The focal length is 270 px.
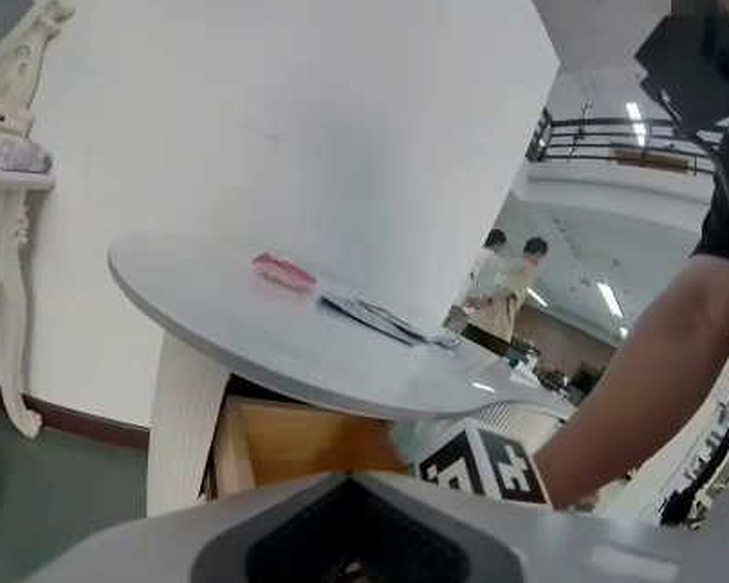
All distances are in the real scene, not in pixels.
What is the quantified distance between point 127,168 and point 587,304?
252.36 inches

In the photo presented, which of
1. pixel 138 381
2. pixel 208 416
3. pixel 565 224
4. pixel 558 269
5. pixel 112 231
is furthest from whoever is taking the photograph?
pixel 558 269

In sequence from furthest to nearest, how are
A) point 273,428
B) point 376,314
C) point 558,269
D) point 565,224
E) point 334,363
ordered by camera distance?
point 558,269
point 565,224
point 376,314
point 273,428
point 334,363

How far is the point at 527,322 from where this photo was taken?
5.94 metres

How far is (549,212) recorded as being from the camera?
277.4 cm

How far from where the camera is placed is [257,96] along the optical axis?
565mm

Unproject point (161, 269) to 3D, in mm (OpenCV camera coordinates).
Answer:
(-174, -25, 205)

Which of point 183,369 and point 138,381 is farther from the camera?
point 138,381

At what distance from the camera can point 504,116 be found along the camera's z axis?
845 mm

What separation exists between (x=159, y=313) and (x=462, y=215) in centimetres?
90.7

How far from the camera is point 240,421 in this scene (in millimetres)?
246

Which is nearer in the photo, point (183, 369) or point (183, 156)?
point (183, 369)

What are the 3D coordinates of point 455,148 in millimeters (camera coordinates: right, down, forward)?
(279, -445, 807)

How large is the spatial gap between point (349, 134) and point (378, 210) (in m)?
0.21

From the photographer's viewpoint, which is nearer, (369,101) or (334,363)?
(334,363)

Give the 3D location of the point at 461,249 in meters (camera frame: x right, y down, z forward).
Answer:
(0.327, -0.147, 0.922)

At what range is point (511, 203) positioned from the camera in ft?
9.98

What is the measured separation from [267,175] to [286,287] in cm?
40.4

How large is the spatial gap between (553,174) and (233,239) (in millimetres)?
3186

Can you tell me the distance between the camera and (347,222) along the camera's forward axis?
73.8 cm

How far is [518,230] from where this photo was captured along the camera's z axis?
3733mm

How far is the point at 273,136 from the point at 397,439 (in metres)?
0.69

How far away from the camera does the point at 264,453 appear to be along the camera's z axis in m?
0.30
